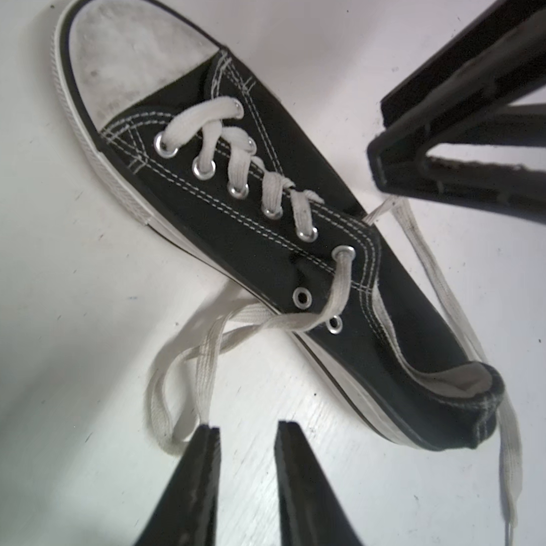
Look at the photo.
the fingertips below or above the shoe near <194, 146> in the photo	below
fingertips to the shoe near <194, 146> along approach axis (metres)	0.08
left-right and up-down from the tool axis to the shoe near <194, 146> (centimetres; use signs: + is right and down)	-2, -6
